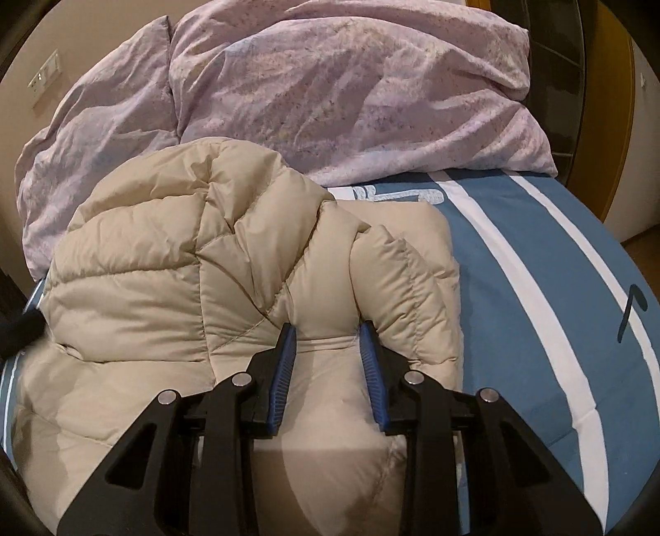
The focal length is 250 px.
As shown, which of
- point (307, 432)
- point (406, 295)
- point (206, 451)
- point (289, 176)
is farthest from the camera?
point (289, 176)

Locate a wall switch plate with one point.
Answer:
(44, 85)

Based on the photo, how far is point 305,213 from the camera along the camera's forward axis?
0.124 m

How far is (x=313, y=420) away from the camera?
7.9cm

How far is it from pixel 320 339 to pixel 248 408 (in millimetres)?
59

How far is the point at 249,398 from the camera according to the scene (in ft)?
0.232

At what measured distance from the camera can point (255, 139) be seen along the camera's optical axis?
0.274 meters

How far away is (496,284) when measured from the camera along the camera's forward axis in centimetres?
16.8

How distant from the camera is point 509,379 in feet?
0.385

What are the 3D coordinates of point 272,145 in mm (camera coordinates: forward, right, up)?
(277, -68, 149)

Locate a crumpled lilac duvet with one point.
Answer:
[351,87]

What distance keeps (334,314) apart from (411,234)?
58mm

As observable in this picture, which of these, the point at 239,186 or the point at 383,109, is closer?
the point at 239,186

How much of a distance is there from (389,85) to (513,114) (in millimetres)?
201

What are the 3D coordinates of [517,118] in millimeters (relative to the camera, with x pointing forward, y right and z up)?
(243, 273, 218)

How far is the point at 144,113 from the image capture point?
0.261 m

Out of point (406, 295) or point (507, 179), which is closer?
point (406, 295)

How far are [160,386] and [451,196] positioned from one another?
0.305 meters

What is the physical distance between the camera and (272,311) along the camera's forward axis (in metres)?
0.119
